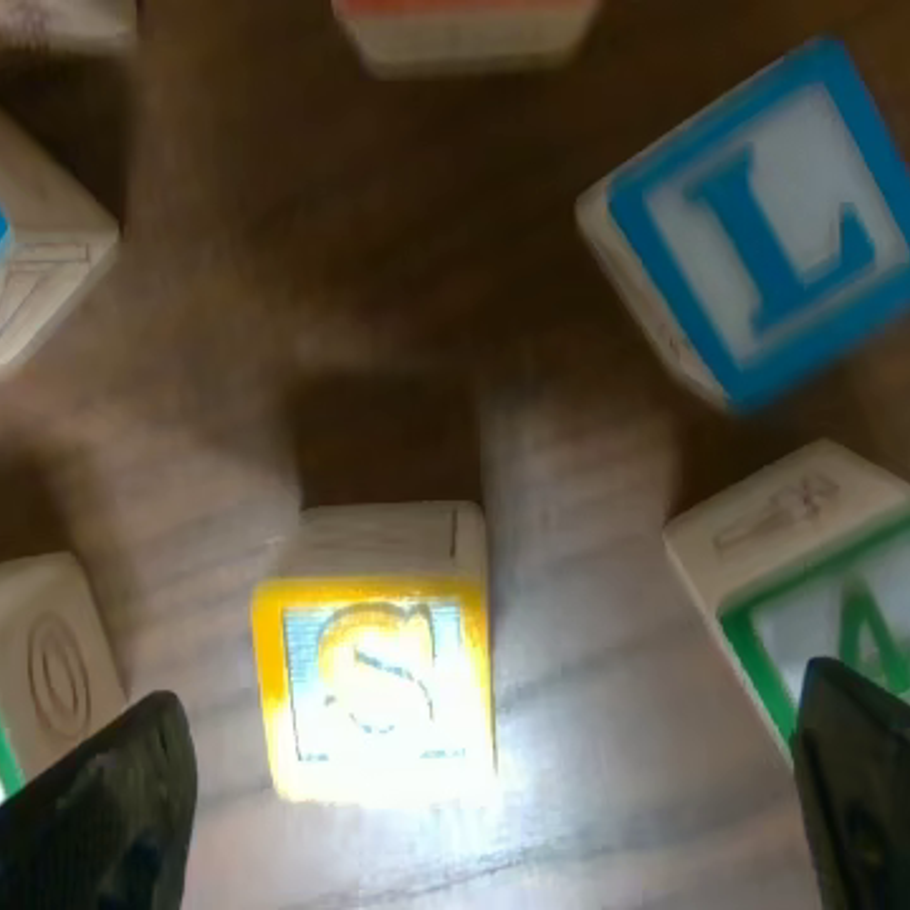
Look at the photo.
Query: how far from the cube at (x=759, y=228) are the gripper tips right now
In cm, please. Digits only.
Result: 6.8
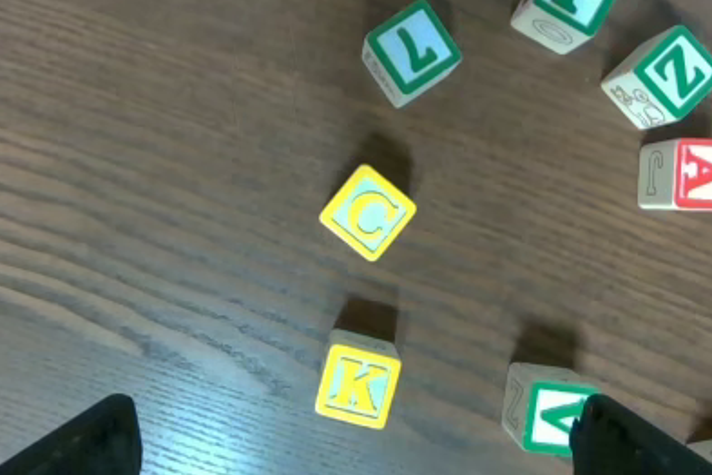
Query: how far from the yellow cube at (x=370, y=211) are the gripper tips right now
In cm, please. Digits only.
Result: 15.1
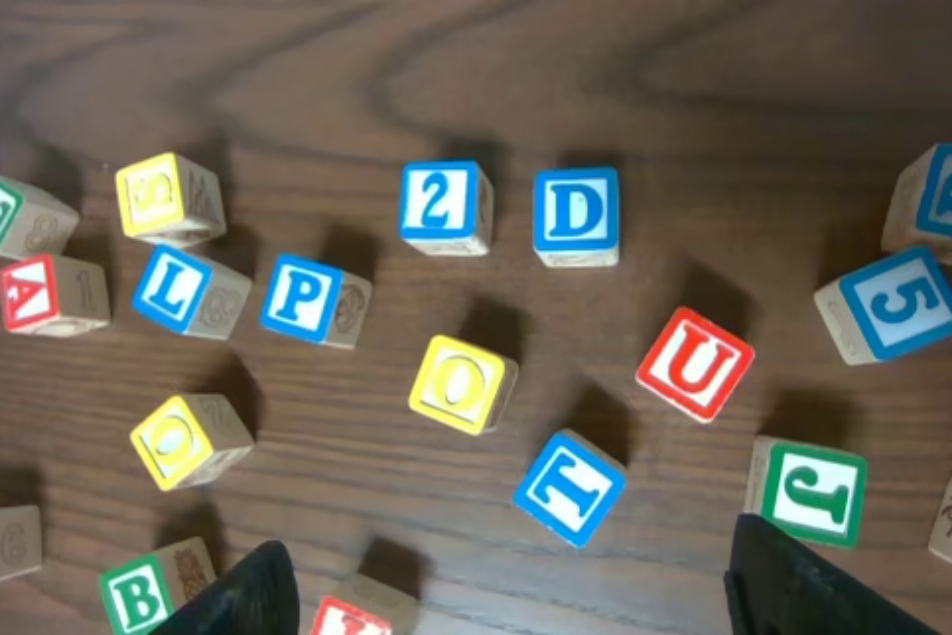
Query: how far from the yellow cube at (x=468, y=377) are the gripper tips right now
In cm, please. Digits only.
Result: 14.3
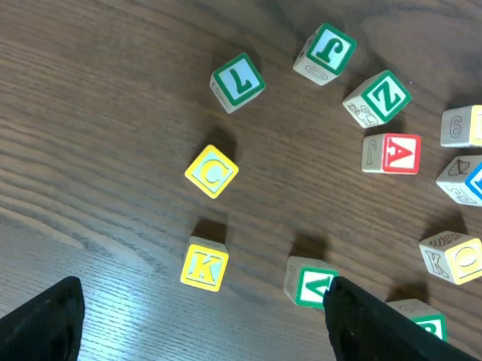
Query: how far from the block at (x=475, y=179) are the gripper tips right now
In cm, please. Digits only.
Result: 26.3
